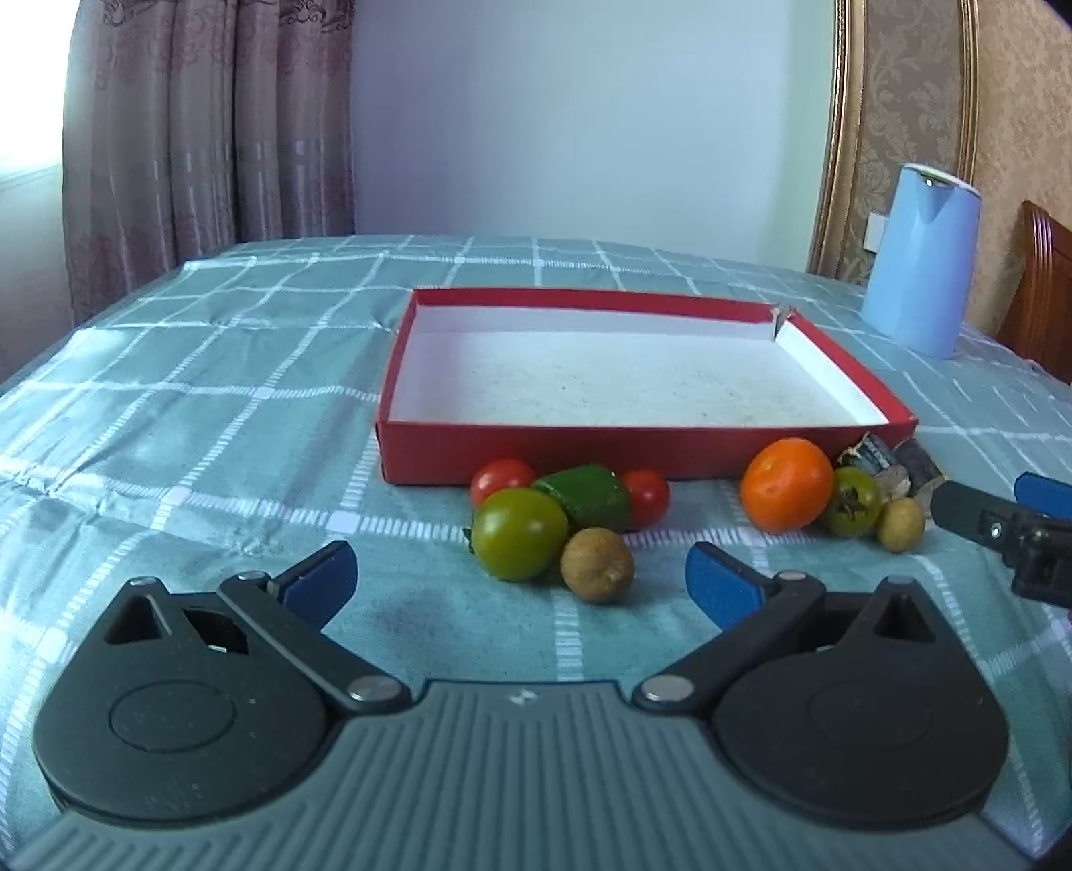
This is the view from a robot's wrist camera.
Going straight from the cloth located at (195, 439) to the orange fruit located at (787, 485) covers 30.1 cm.
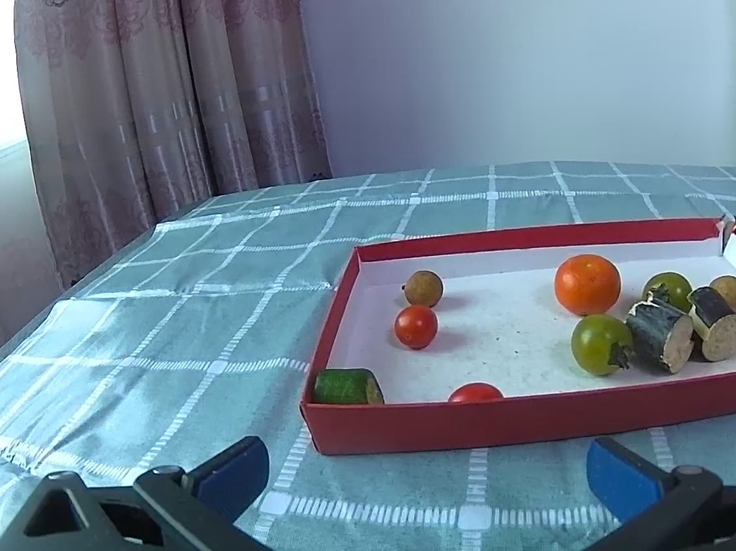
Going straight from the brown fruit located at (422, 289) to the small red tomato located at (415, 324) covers 4.4 cm.
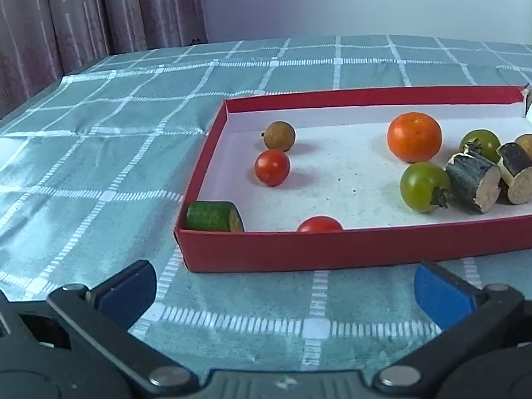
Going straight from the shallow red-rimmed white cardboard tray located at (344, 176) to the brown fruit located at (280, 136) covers 6.4 cm.
